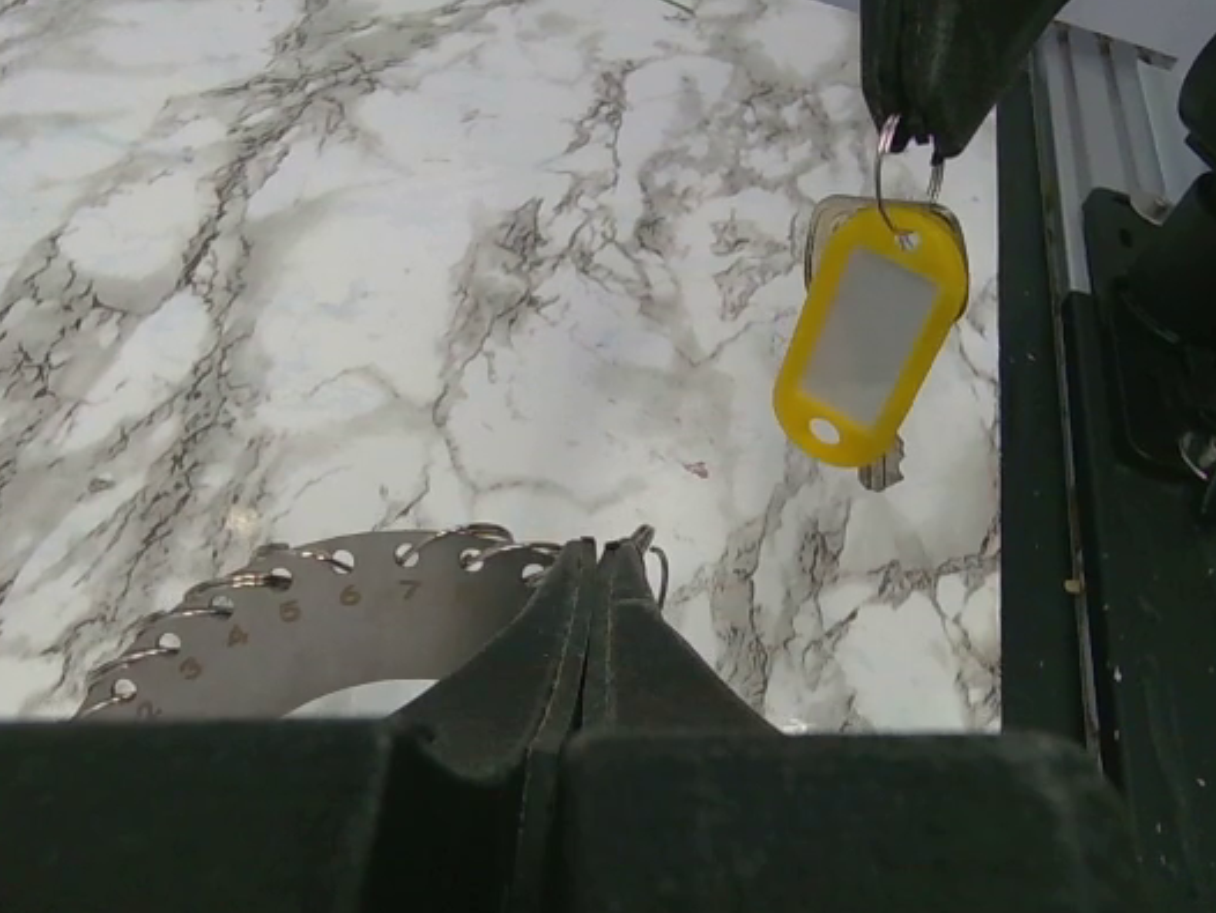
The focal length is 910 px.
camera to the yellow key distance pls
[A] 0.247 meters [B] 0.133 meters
B

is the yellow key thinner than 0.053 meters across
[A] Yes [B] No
A

